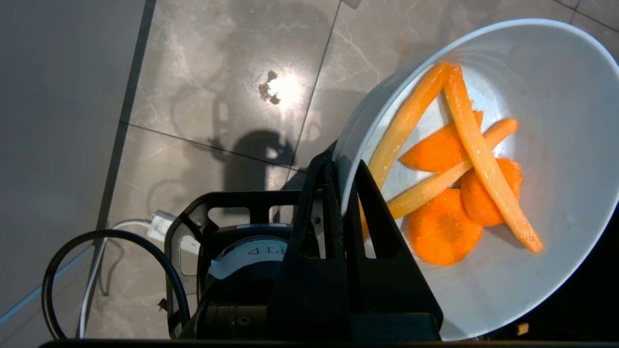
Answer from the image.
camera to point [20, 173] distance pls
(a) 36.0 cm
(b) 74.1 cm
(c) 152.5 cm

(a) 36.0 cm

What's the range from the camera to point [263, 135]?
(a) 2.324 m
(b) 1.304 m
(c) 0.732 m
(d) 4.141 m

(c) 0.732 m

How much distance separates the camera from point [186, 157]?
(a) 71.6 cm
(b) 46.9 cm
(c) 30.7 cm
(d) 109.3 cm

(a) 71.6 cm

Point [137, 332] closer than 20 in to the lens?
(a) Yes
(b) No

(b) No

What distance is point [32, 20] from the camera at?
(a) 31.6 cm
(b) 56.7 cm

(a) 31.6 cm

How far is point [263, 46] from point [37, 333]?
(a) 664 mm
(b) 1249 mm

(a) 664 mm

